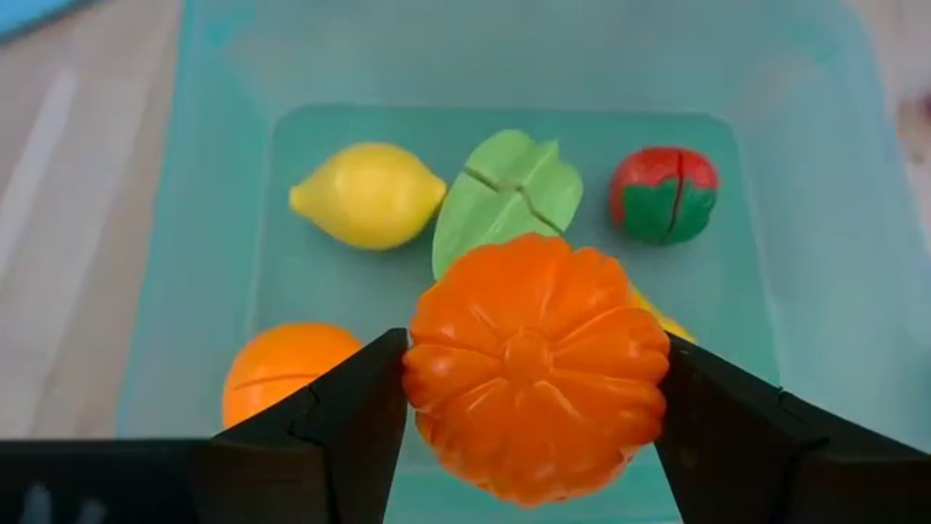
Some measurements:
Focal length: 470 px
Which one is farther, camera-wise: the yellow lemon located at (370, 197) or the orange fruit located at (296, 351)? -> yellow lemon
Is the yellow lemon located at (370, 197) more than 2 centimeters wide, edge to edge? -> yes
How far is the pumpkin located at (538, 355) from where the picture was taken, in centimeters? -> 7.2
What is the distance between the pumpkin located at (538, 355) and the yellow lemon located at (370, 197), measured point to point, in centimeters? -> 12.3
